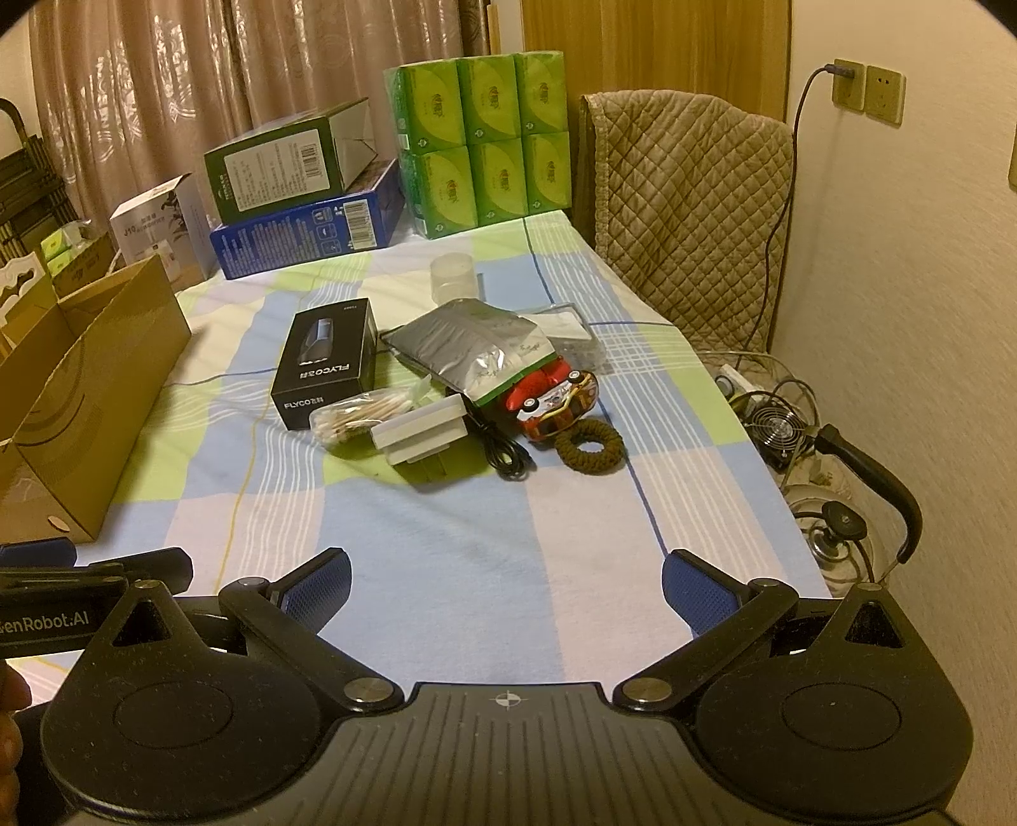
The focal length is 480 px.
Of the smaller dark box @ (x=326, y=363) and the cardboard box @ (x=302, y=159), the camera is farther from the cardboard box.
At full length, the toy car @ (x=545, y=414) measures close to 6.4 centimetres.
The toy car @ (x=545, y=414) is roughly 2.8 centimetres across.
